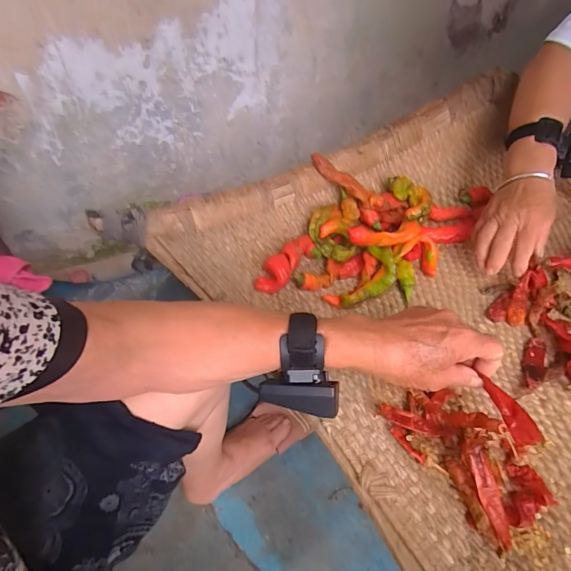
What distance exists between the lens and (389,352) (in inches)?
11.94

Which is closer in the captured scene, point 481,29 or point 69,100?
point 69,100

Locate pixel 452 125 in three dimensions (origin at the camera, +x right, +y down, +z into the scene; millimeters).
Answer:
(258, -246, 577)

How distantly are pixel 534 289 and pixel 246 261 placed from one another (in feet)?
1.16

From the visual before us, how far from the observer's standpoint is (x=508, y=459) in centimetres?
34.0

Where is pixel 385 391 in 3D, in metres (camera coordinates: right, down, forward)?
(0.105, 0.111, 0.396)

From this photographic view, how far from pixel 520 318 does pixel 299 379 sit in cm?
28.8

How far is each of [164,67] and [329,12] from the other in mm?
378

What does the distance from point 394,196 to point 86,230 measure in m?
0.68

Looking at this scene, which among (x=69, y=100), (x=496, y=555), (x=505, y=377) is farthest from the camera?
(x=69, y=100)

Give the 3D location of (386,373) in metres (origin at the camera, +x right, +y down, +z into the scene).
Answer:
(0.082, 0.071, 0.304)

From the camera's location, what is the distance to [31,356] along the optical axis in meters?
0.22

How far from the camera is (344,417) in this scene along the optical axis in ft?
1.17

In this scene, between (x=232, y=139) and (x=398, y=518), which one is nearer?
(x=398, y=518)

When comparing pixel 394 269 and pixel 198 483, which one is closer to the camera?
pixel 394 269

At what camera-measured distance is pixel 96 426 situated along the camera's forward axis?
12.68 inches

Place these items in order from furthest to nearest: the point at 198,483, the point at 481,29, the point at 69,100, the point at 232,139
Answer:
the point at 481,29
the point at 232,139
the point at 69,100
the point at 198,483

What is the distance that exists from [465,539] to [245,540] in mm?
454

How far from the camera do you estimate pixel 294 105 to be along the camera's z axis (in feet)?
3.08

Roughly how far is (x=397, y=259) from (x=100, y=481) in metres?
0.41

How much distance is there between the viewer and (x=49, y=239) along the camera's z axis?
0.82m

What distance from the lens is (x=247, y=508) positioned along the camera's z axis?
66.5cm

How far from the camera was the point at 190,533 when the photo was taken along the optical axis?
63.9 cm
